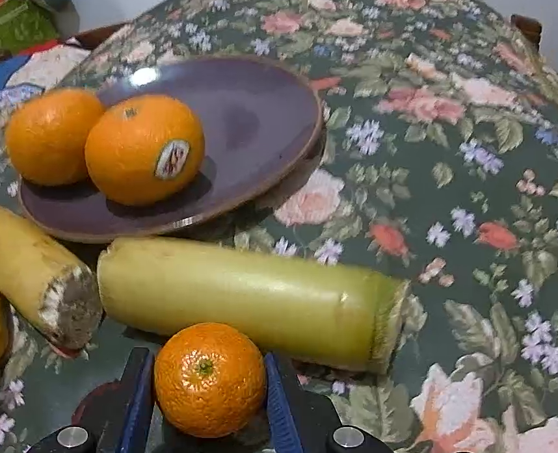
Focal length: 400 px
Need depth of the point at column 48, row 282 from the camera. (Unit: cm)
13.9

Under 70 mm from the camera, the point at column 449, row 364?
No

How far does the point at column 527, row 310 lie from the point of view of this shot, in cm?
15.5

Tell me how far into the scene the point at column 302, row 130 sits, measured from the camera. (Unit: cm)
22.0

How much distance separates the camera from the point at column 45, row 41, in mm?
1389

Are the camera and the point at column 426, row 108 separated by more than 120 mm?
Yes

